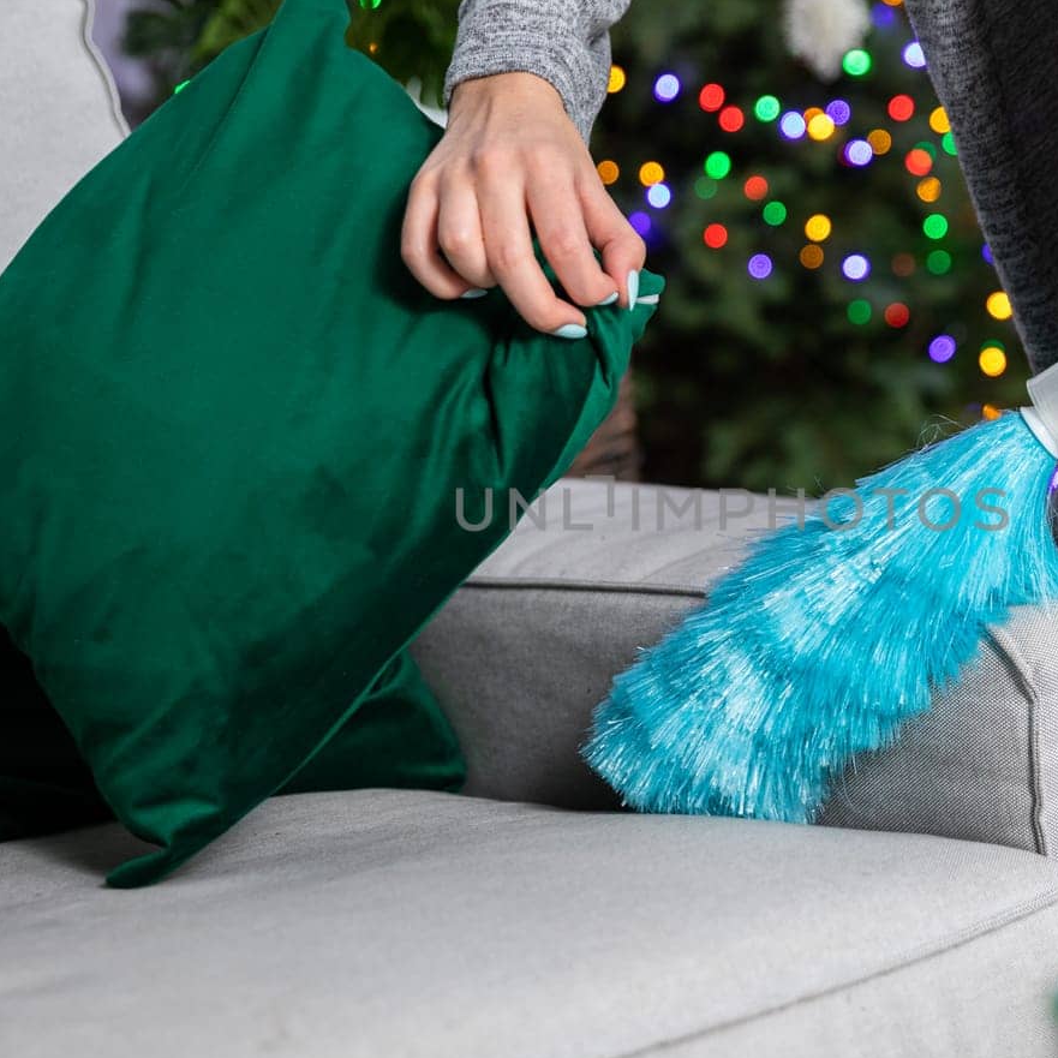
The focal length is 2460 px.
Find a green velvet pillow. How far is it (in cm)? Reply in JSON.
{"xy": [223, 430], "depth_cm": 98.7}
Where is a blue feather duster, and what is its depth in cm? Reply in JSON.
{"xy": [867, 603], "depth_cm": 101.8}
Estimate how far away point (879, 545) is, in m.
1.031
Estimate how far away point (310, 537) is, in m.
0.989
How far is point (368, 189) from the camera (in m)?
1.032
